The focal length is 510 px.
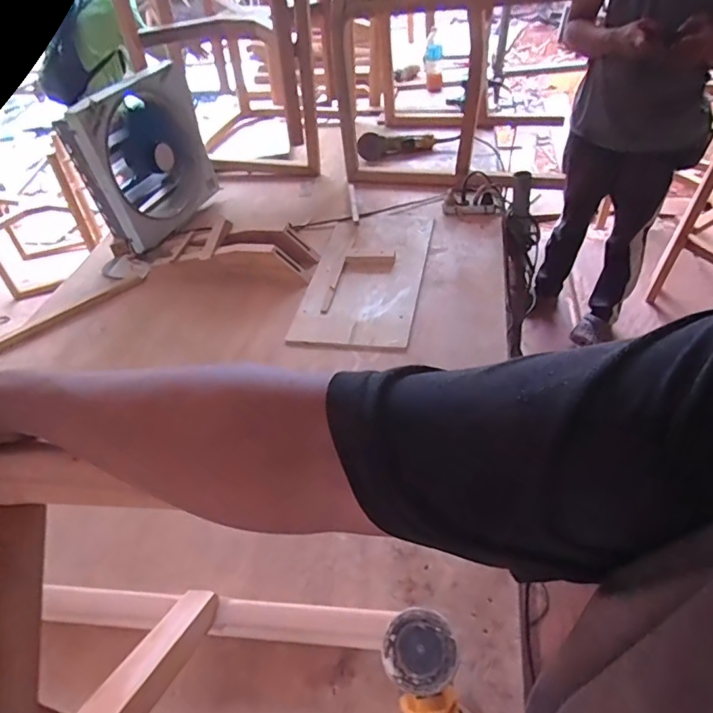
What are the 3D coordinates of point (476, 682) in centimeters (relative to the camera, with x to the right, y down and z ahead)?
(15.9, 43.3, 67.2)

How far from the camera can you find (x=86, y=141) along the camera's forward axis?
4.212 feet

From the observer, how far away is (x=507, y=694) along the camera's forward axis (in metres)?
0.677

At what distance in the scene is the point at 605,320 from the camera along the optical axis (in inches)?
84.93

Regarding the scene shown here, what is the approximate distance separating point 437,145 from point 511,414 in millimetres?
1836

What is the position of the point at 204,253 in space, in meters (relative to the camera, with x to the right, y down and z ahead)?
(-0.417, -0.283, 1.387)

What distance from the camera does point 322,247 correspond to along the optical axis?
143.5 centimetres

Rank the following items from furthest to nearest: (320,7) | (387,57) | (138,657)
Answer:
(387,57) → (320,7) → (138,657)

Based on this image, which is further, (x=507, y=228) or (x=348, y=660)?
(x=507, y=228)

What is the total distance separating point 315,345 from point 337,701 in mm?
680

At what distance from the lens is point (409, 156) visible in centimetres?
184.5

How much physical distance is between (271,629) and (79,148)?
4.054 feet

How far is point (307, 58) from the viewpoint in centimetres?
165.0

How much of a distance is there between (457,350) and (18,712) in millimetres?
951

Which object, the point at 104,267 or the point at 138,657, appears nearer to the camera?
the point at 138,657

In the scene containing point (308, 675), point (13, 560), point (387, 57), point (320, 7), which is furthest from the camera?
point (387, 57)

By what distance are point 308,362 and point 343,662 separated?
592 millimetres

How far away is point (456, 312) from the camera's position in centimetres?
115.9

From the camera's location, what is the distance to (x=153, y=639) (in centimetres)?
61.8

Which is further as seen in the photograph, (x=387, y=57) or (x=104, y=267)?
(x=387, y=57)

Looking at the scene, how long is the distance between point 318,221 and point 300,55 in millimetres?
541

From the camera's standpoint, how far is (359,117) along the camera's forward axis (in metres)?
2.208

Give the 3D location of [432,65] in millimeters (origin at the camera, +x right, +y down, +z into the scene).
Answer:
(373, -1418, 2470)
